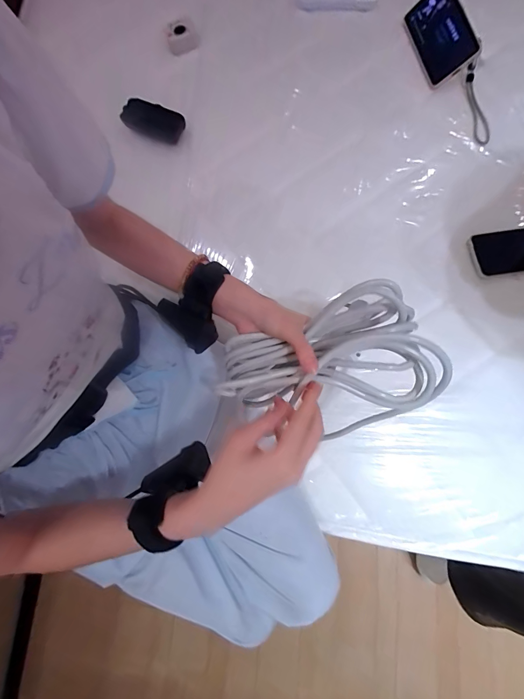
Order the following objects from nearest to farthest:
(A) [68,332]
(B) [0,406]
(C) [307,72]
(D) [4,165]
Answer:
(D) [4,165], (B) [0,406], (A) [68,332], (C) [307,72]

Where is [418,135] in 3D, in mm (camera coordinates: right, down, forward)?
(273, -372, 575)

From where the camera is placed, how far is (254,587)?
1.513 ft

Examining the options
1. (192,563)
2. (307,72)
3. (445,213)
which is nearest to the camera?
(192,563)

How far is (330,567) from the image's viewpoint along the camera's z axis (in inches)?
17.40

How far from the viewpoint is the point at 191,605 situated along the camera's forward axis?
19.20 inches

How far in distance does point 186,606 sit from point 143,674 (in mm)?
645

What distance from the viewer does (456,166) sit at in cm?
56.4

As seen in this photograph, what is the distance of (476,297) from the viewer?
1.672 ft

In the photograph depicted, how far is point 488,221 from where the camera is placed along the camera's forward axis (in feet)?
1.721

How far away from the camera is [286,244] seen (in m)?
0.567

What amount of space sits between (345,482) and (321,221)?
41.9cm

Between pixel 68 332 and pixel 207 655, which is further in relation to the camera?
pixel 207 655

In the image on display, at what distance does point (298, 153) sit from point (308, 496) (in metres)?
0.584

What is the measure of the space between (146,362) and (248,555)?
0.294 m

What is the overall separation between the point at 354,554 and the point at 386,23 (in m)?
1.357

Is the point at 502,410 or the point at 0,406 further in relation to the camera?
the point at 502,410

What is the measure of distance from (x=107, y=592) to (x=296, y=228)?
1140 mm

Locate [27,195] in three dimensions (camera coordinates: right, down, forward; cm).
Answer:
(-15.0, -9.9, 21.1)

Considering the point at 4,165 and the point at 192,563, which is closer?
the point at 4,165

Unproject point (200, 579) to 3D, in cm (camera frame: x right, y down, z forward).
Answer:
(-9.0, 33.4, 47.9)

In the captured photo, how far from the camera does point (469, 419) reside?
480 mm

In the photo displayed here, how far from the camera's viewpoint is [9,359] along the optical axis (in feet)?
0.756
